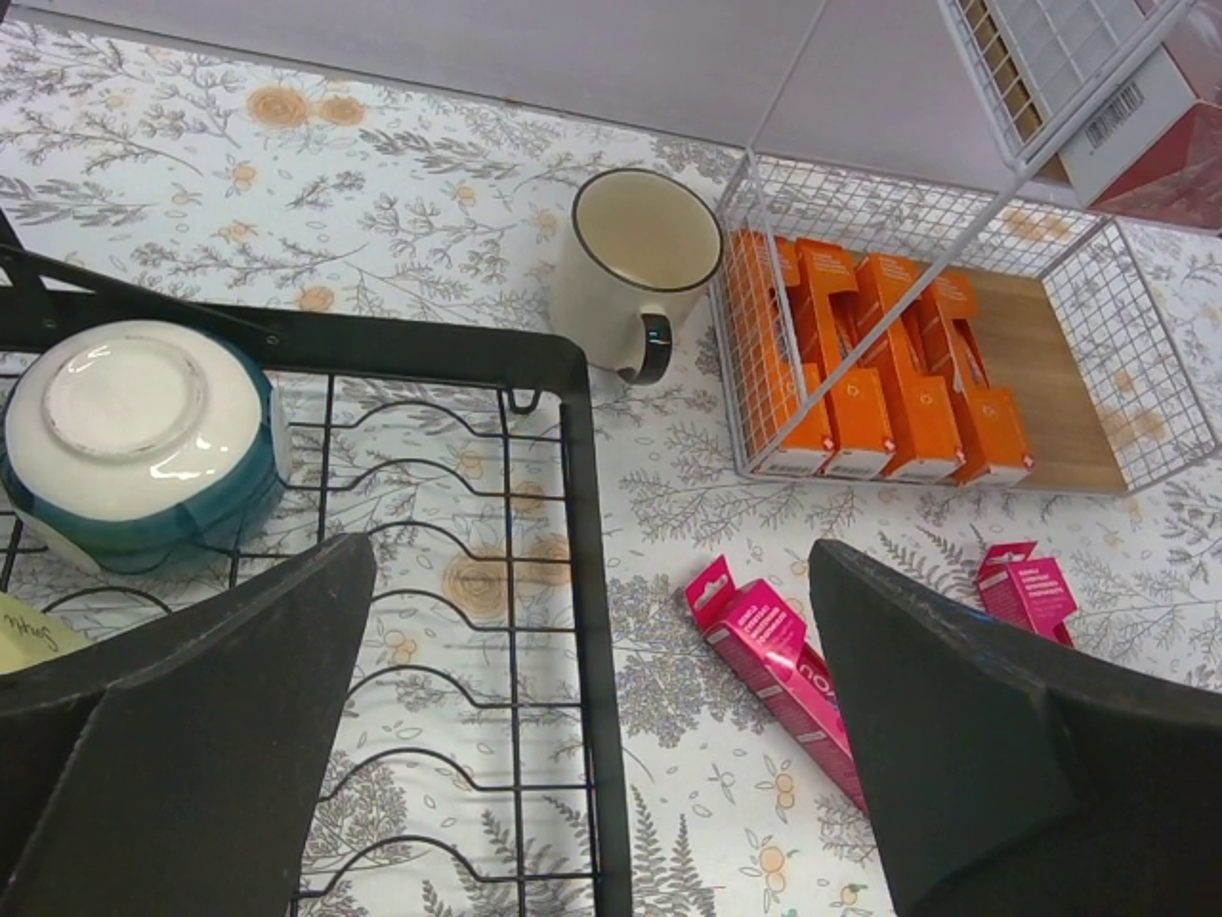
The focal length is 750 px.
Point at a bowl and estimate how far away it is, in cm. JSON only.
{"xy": [146, 459], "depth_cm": 28.9}
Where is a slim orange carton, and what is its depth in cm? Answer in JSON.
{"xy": [821, 304], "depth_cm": 48.1}
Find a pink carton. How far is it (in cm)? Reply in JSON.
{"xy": [1024, 591], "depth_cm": 43.5}
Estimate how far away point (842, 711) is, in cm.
13.1
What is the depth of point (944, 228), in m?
0.626
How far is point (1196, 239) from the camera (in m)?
0.721
